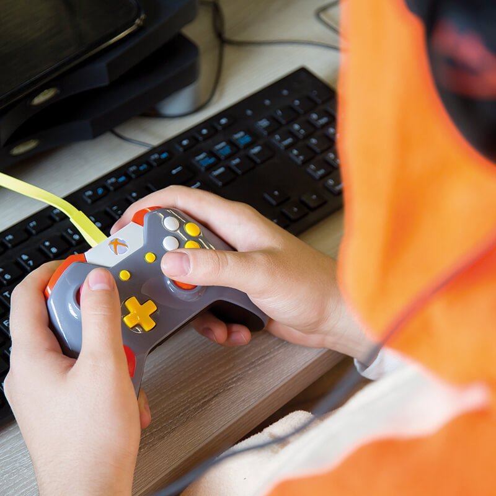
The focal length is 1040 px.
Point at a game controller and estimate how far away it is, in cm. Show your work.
Location: (146, 286)
Endpoints: (47, 299), (244, 294)
Span in the image = √((244 − 47)² + (299 − 294)²) = 197 px
Real span ≈ 14.2 cm
Depth = focal length × real span / span in the image = 1040 × 14.2 / 197 = 75.0 cm
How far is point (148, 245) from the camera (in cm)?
75.6
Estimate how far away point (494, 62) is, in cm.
48.1
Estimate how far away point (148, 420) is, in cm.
73.5
